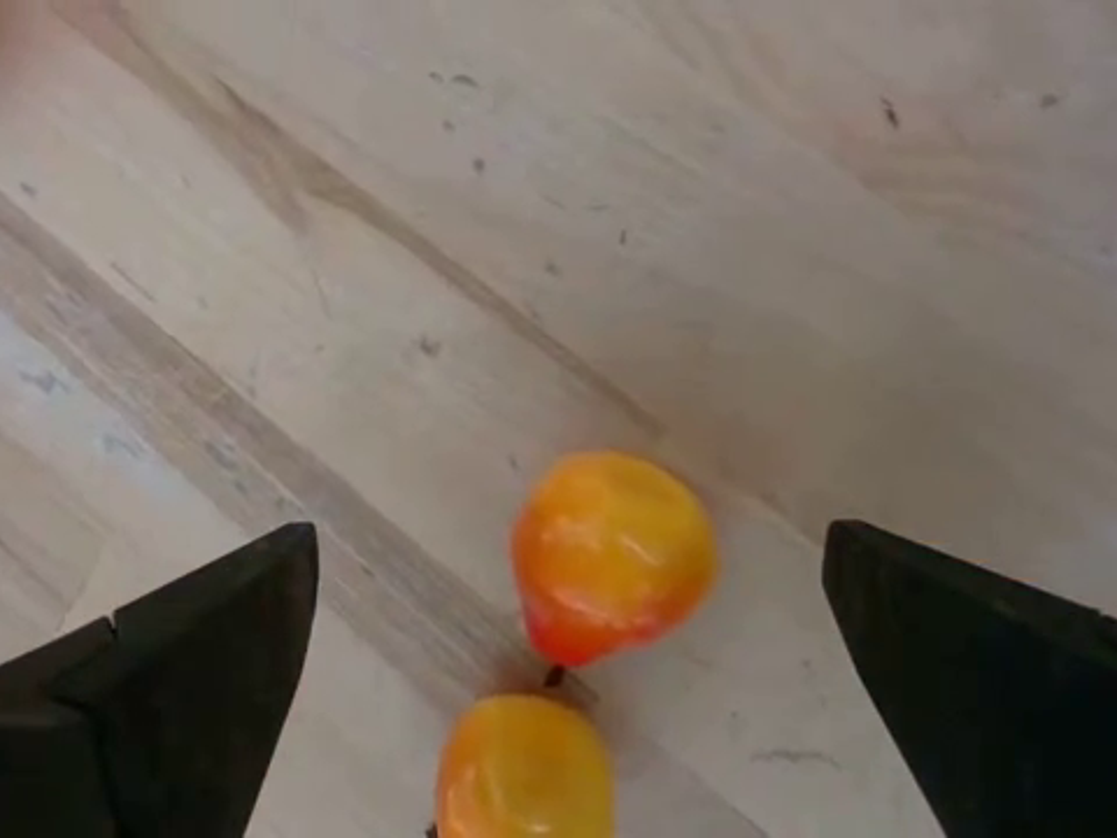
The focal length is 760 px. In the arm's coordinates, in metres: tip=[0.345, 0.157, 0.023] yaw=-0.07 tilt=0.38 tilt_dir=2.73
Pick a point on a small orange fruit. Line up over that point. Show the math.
Small orange fruit: pixel (615, 536)
Spot straight below the gripper: (571, 556)
Error right in the picture ≈ 0.006 m
Error up in the picture ≈ 0.004 m
Picture right, in the arm's axes = (cos(yaw), sin(yaw)) = (cos(-0.07), sin(-0.07)) = (0.998, -0.070)
Picture up, in the arm's axes = (-sin(yaw), cos(yaw)) = (0.070, 0.998)
Move = error right × picture right + error up × picture up = 0.006 × (0.998, -0.070) + 0.004 × (0.070, 0.998) = (0.006, 0.004) m
Goal = tip + move = (0.345, 0.157) + (0.006, 0.004) = (0.351, 0.161) m
Length of the move = √(0.006² + 0.004²) = 0.007 m
Lined up already (within 0.02 m)? 0.007 < 0.02, so yes
